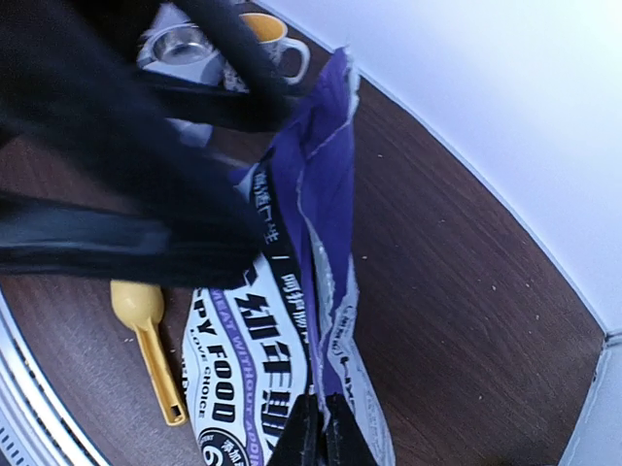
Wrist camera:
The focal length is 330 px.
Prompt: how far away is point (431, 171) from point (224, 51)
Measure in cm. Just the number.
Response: 50.5

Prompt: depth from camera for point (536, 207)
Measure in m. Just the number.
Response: 0.523

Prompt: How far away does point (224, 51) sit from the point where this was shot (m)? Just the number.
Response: 0.077

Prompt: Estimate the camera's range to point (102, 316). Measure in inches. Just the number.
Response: 12.7

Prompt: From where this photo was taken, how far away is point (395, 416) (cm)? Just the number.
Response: 35.3

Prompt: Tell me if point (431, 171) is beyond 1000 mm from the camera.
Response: No

